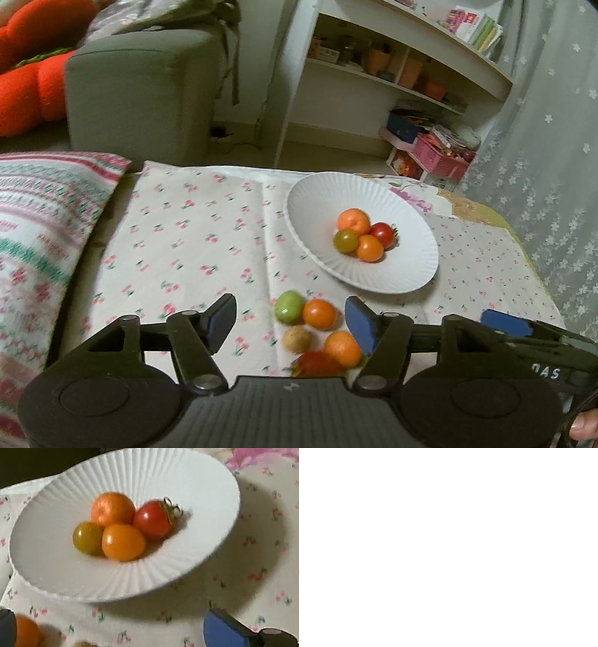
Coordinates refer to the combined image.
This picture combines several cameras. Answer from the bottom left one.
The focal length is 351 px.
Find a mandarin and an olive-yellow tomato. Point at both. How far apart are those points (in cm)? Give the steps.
Mandarin: pixel (113, 509), depth ≈ 31.3 cm
Olive-yellow tomato: pixel (88, 539), depth ≈ 30.4 cm
Gap across the image ≈ 3.4 cm
Depth gap = 31.3 − 30.4 = 0.9 cm
Straight-line distance = √(gap across the image² + depth gap²) = √(3.4² + 0.9²) = 3.5 cm
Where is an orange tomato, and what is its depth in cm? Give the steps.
Location: (123, 542)
Edges: (101, 542), (147, 544)
Span in the image = √((147 − 101)² + (544 − 542)²) = 46 px
Physical span ≈ 3.9 cm
Depth = focal length × physical span / span in the image = 351 × 3.9 / 46 = 29.8 cm
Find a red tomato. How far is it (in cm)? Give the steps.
Location: (154, 519)
Edges: (143, 534), (170, 503)
Span in the image = √((170 − 143)² + (534 − 503)²) = 41 px
Physical span ≈ 3.6 cm
Depth = focal length × physical span / span in the image = 351 × 3.6 / 41 = 30.8 cm
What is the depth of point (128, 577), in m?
0.27
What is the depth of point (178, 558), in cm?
26.0
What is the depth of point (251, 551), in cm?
28.7
